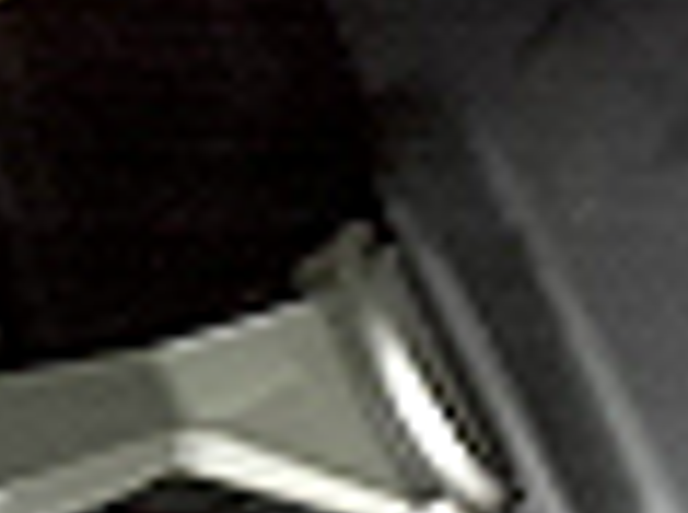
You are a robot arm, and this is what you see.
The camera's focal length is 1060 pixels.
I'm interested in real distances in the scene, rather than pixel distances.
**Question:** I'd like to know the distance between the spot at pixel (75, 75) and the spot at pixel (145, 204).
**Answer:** ~8.9 centimeters

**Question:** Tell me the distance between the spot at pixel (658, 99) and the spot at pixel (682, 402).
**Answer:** ~11.5 centimeters

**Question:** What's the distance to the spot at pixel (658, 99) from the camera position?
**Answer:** ~39.5 centimeters

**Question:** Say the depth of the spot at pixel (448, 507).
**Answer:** ~33.9 centimeters

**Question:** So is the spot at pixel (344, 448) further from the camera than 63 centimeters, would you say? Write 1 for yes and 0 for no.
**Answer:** 0

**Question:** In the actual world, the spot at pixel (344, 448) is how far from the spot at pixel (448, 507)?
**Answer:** ~4.7 centimeters

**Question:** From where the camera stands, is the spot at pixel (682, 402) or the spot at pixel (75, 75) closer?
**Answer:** The spot at pixel (682, 402)

